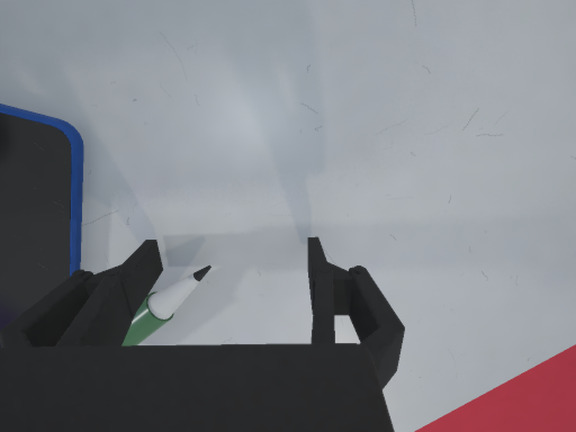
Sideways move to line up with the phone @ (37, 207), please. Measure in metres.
Left: 0.092 metres

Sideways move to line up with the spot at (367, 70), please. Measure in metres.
Right: 0.066 metres

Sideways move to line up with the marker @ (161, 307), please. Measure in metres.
Left: 0.039 metres

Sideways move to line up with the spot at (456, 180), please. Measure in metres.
Right: 0.120 metres

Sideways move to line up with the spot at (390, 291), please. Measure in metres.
Right: 0.094 metres

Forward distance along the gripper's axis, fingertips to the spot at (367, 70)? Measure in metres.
About 0.012 metres

